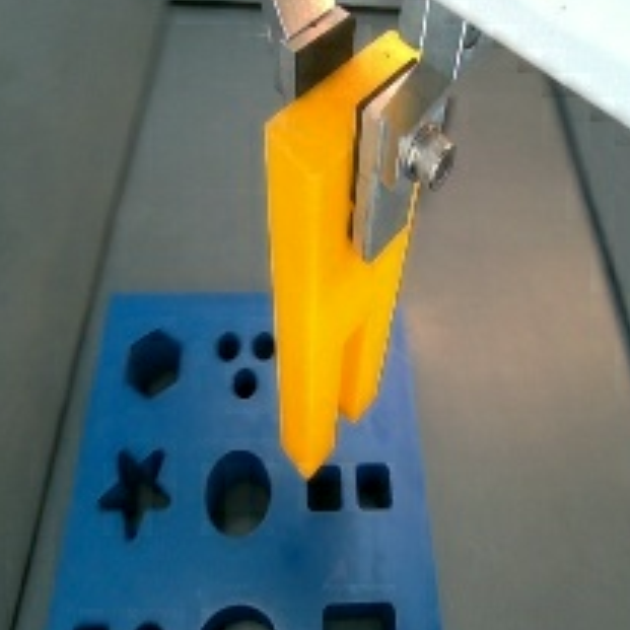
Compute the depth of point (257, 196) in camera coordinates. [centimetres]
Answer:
48.5 centimetres
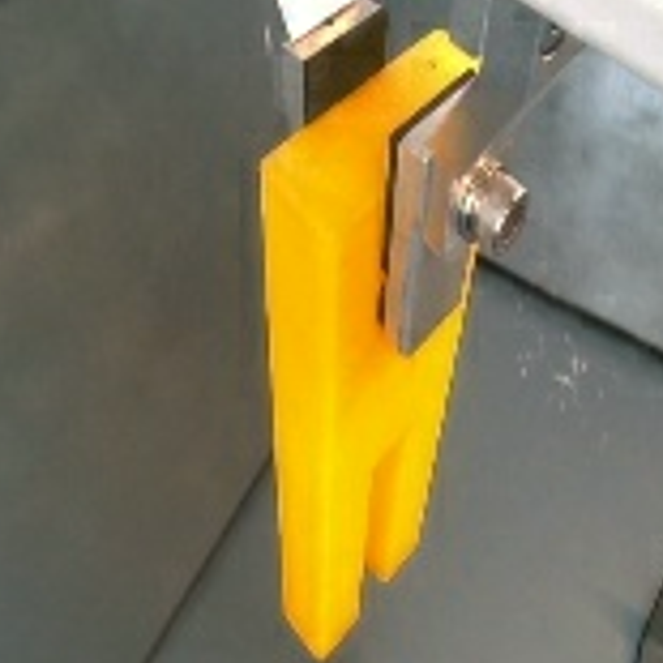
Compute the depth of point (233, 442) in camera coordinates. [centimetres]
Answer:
35.6 centimetres
